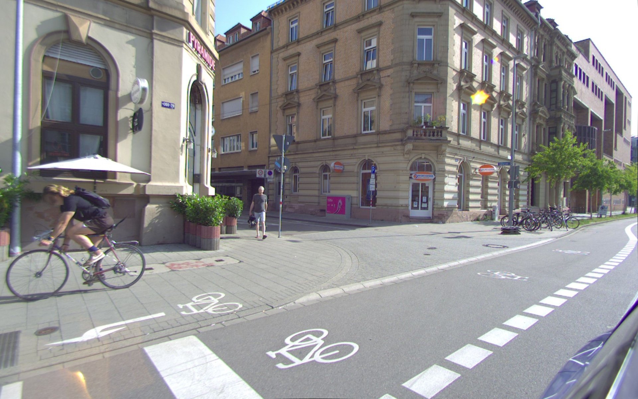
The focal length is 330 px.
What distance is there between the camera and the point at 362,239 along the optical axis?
11.8 meters

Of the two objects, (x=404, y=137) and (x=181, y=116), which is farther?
(x=404, y=137)

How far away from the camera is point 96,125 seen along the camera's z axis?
8.50m

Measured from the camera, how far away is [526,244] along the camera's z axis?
36.6ft

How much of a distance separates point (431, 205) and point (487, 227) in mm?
3578

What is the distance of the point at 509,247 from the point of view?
34.1 ft

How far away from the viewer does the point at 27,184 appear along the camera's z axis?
741cm

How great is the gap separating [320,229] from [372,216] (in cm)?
616

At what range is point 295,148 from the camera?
25.0 meters

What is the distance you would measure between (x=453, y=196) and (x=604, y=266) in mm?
12420

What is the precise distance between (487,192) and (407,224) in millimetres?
8941

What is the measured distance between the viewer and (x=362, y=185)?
2158 centimetres

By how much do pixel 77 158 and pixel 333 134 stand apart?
1655 cm

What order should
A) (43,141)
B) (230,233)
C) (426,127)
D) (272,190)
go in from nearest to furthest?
(43,141) < (230,233) < (426,127) < (272,190)

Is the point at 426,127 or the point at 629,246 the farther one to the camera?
the point at 426,127

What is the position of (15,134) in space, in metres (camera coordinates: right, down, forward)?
(-6.39, -1.26, 7.04)

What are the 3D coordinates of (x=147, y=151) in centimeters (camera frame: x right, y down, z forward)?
(-462, -118, 912)

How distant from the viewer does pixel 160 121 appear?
922cm

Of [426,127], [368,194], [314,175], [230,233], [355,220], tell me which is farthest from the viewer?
[314,175]

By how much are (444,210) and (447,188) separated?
131cm

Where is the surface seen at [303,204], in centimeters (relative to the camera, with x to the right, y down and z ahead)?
(-81, 66, 2434)

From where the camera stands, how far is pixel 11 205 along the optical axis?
6.93 metres
